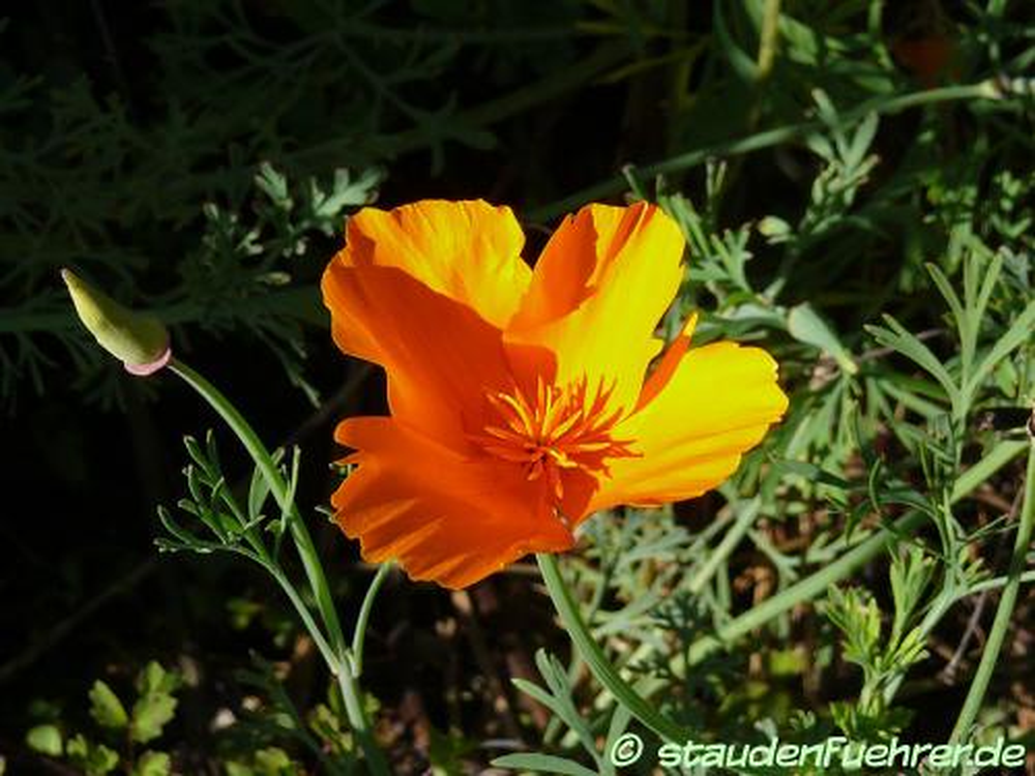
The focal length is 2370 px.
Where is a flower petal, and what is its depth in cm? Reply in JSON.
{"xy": [429, 305], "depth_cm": 33.1}
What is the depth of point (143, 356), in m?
0.31
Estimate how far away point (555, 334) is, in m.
0.34
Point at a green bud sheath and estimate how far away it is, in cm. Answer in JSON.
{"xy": [121, 327], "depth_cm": 30.3}
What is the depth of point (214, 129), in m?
0.42
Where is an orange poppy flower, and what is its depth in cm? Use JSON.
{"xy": [526, 383], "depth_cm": 34.4}
